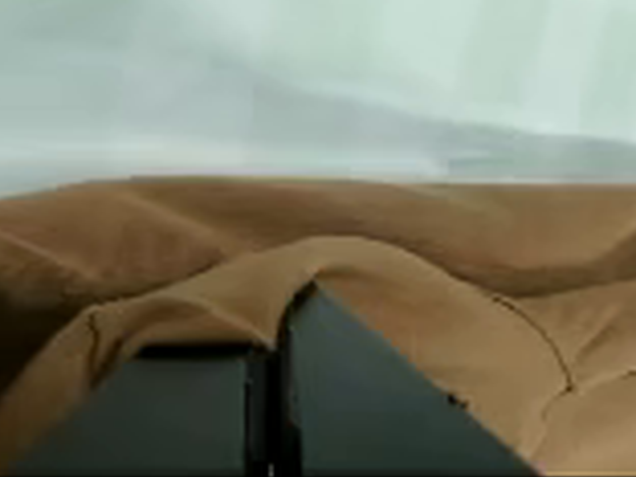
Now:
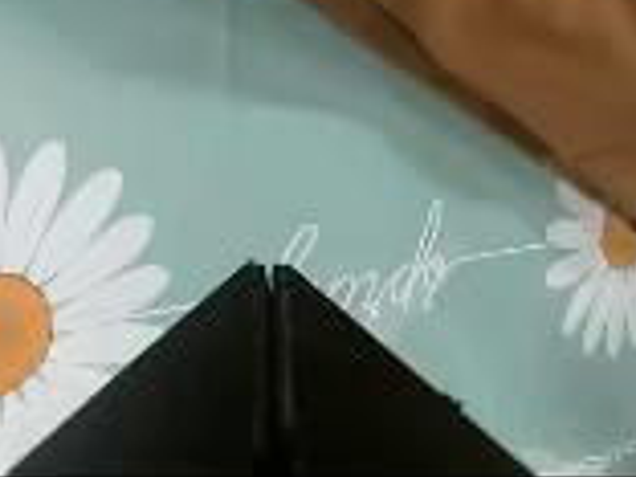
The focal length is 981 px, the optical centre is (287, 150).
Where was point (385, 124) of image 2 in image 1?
out of view
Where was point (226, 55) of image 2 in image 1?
out of view
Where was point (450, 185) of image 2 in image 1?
out of view
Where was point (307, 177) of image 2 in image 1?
out of view
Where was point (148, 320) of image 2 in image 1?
out of view
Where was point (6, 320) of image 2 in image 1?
out of view
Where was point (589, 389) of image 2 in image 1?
out of view
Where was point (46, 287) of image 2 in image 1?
out of view
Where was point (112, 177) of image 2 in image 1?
out of view
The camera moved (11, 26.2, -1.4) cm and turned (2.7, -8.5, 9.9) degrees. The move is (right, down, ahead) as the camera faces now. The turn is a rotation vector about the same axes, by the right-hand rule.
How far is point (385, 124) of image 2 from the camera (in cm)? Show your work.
Match in image 1: out of view, so can't triangulate
Depth by eye ≈ 37.2 cm
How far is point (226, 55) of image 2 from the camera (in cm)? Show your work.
Match in image 1: out of view, so can't triangulate
Depth by eye ≈ 32.7 cm
